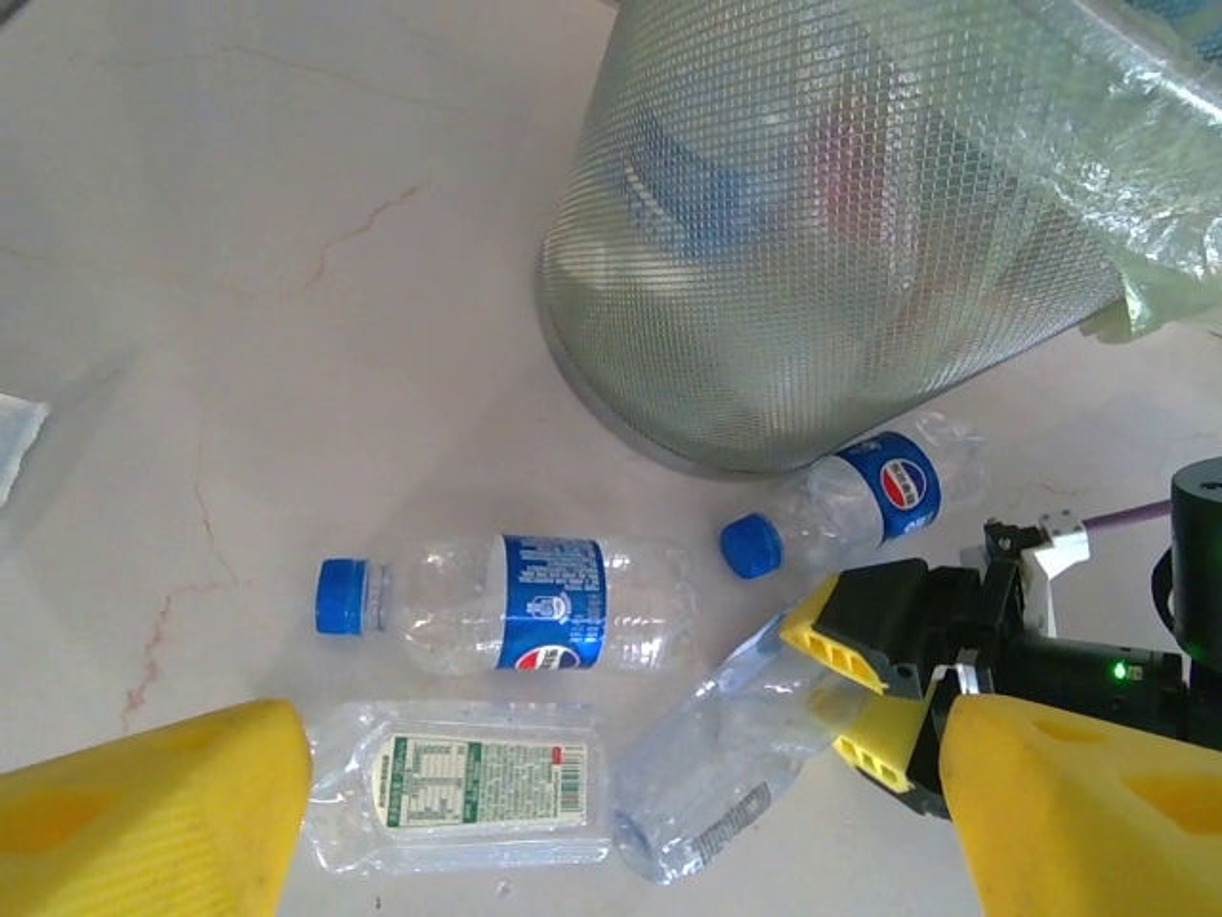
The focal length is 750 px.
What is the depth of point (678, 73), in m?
0.247
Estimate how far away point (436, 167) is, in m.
0.426
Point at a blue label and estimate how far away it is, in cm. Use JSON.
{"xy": [558, 581], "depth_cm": 30.1}
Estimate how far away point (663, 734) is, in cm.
33.2
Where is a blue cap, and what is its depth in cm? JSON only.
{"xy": [753, 549], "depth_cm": 37.3}
